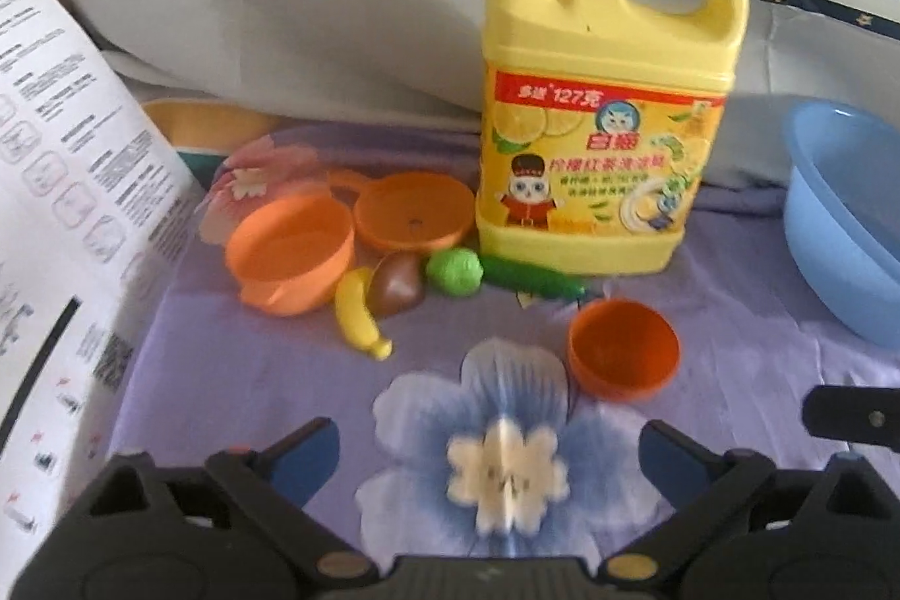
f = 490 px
Do you think the blue basin or the orange handled bowl at x=291, y=251 is closer to the camera?
the orange handled bowl
Which is nearest the camera out of the big yellow detergent jug and the small orange bowl at x=622, y=350?
the big yellow detergent jug
Please check if the small orange bowl at x=622, y=350's width goes beyond 150mm.
no
closer one? the toy banana / the orange plate
the toy banana
How far is it from the big yellow detergent jug at x=607, y=113 over to the toy banana at x=357, y=317? Give it in mm.
approximately 191mm
